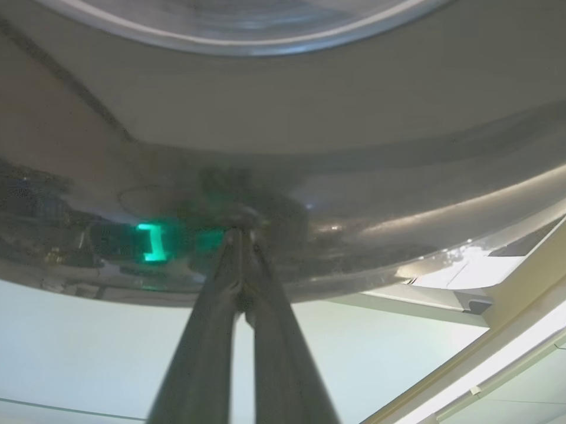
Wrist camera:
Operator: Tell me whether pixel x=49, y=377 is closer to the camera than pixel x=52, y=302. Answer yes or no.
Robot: No
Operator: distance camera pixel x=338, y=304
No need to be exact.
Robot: Approx. 30 cm
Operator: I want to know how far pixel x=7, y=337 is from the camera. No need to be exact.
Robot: Approx. 33 cm
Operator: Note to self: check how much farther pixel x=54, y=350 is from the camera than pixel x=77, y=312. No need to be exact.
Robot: Approx. 5 cm
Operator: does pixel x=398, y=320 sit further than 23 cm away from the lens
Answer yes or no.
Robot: Yes
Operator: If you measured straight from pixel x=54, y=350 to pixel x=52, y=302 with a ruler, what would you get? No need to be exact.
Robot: Approx. 12 cm
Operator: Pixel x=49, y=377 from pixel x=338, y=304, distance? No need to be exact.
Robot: Approx. 44 cm
